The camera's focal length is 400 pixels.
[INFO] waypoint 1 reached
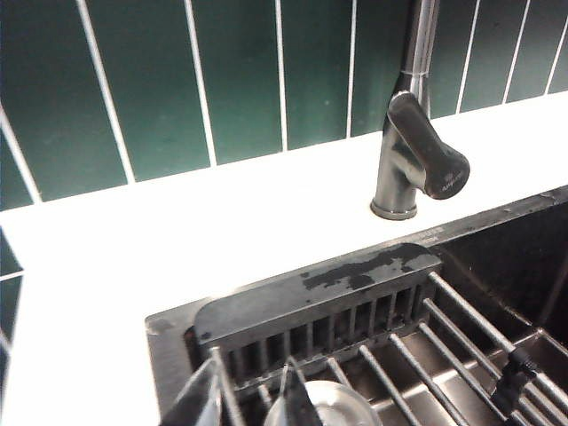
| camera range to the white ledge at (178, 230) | 40.7 centimetres |
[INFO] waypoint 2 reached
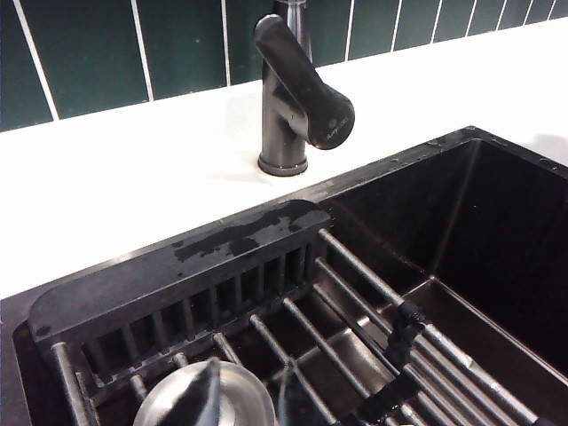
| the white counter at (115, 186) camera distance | 35.5 centimetres |
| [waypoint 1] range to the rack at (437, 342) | 36.0 centimetres |
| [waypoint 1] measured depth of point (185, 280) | 34.6 centimetres |
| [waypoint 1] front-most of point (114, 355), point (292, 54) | Point (114, 355) |
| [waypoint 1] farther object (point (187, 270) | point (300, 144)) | Point (300, 144) |
